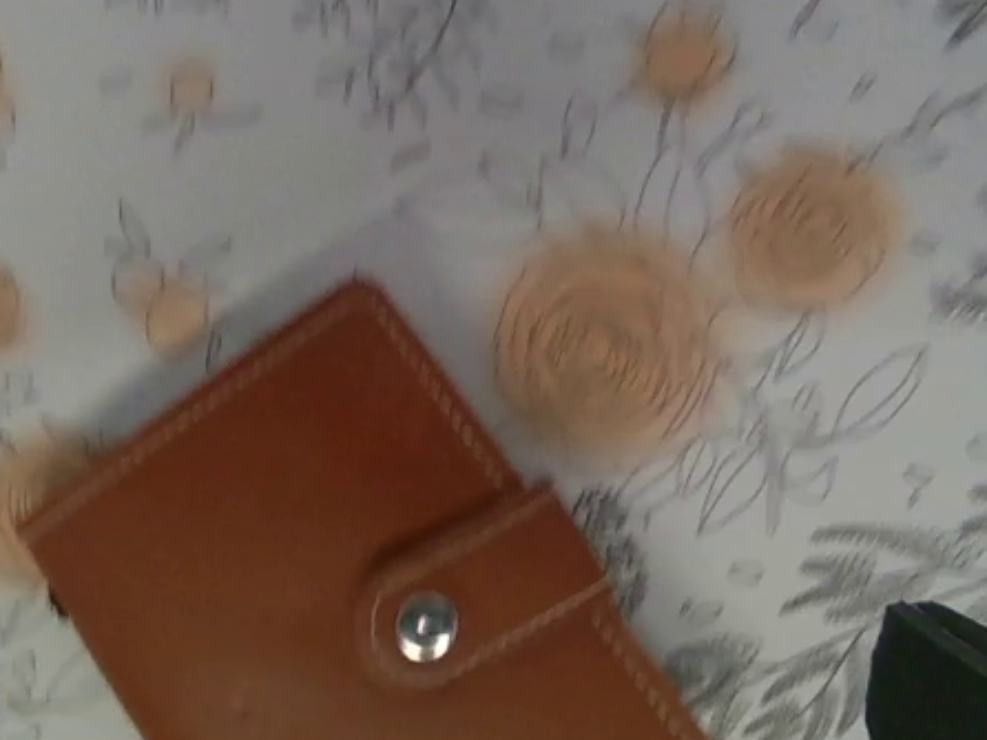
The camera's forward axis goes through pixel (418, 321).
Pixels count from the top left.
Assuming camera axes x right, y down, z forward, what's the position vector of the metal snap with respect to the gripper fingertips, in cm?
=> (0.0, 1.4, 5.9)
